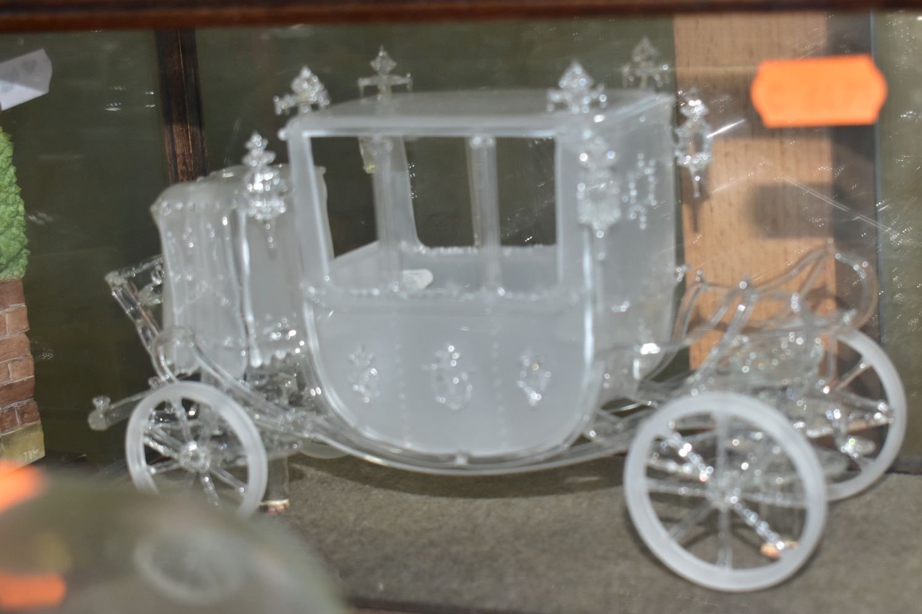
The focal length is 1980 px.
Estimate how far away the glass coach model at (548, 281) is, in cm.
38.2
